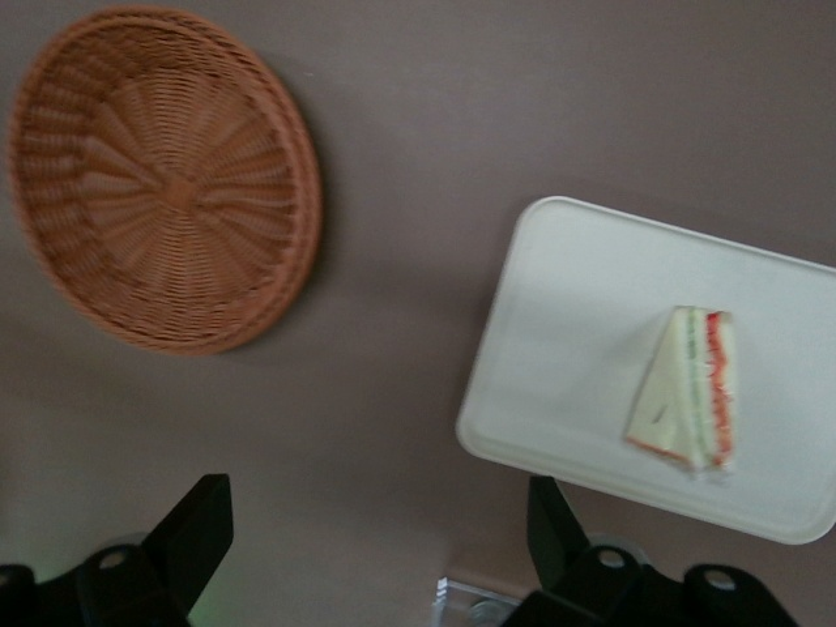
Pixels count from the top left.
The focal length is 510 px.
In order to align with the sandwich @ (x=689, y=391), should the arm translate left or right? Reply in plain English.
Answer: It's right for the sandwich @ (x=689, y=391).
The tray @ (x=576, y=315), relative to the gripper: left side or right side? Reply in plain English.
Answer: Confirmed: right.
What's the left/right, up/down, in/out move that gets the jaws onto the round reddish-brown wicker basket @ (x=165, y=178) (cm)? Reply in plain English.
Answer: 23.0 cm to the left, 13.3 cm up and 34.4 cm forward in the gripper frame.
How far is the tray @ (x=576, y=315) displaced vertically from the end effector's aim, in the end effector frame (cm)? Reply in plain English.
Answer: 0.5 cm up relative to the gripper axis.
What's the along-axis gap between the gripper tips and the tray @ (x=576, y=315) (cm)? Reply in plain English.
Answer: Close to 31.2 cm.
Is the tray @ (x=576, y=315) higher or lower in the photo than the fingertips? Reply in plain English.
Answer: The tray @ (x=576, y=315) is higher in the photo.
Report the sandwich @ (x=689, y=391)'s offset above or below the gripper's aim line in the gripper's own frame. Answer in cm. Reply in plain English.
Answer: The gripper's vertical error to the sandwich @ (x=689, y=391), expressed in its own frame, is 6.6 cm down.
